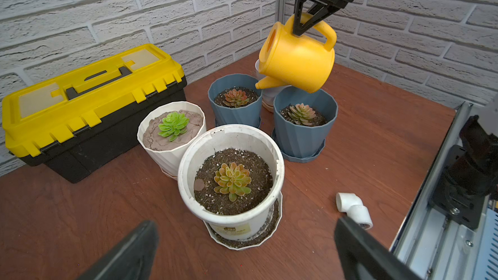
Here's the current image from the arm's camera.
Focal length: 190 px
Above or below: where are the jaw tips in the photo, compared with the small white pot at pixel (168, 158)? In the photo, the jaw tips are below the small white pot at pixel (168, 158).
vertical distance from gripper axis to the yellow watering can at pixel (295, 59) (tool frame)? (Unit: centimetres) Roughly 2.6 centimetres up.
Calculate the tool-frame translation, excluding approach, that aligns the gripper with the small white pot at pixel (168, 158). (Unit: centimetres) The sideways and vertical offset from the gripper's axis to the small white pot at pixel (168, 158) is 15.2 centimetres left and 14.2 centimetres down.
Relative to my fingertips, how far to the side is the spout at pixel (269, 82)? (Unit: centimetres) Best guess: 4.4 centimetres right.
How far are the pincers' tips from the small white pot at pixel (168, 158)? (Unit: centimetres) 31.1 centimetres, roughly.
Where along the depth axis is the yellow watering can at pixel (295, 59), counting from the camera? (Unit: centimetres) I'd estimate 32.0 centimetres.
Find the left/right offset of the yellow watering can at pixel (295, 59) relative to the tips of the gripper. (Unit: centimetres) Roughly 8.1 centimetres right for the yellow watering can at pixel (295, 59).
